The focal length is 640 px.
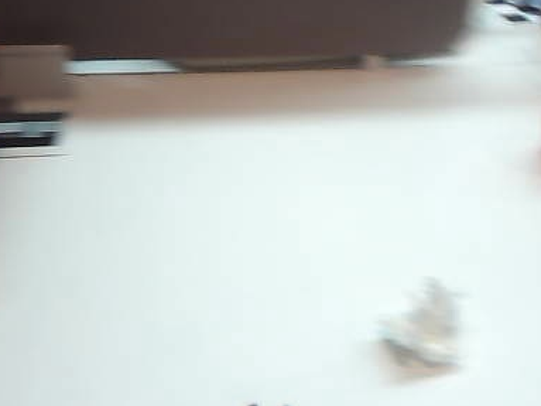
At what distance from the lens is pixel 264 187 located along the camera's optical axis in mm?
546

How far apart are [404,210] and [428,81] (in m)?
0.241

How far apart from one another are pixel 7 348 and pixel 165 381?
10.2 centimetres

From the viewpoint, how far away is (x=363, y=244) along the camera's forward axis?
0.487 m

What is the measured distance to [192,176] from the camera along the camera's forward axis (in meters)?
0.560

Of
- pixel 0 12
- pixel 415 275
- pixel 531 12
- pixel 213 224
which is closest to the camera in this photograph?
pixel 415 275

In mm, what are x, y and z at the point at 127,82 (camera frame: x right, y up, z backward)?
(-150, 128, -696)

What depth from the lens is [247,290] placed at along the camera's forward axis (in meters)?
0.451

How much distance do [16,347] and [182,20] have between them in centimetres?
37.4

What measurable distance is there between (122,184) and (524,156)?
0.363 metres

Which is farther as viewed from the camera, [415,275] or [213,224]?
[213,224]

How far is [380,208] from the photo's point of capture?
0.522 m

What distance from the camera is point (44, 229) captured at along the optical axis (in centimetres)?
50.4

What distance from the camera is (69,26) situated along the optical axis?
657mm

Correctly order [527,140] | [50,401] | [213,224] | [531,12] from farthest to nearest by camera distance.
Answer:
[531,12], [527,140], [213,224], [50,401]

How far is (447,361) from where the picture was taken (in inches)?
15.71

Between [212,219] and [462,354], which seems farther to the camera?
[212,219]

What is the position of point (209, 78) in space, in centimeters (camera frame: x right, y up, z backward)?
(-6.6, 13.5, -70.3)

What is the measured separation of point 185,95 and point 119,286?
0.902 ft

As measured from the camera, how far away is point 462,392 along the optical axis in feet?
1.250

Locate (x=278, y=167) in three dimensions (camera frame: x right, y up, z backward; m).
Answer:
(0.008, 0.031, -0.569)

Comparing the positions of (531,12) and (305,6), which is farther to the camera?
(531,12)

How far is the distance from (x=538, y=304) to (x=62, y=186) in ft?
1.259
